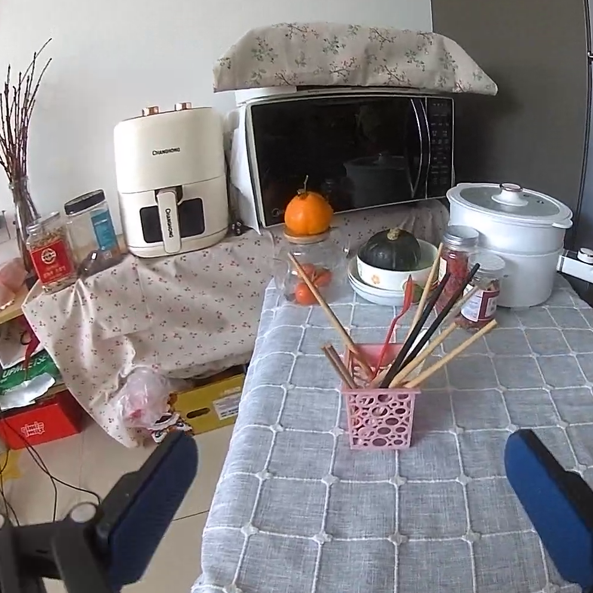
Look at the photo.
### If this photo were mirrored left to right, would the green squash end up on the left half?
Yes

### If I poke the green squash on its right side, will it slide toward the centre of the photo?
Yes

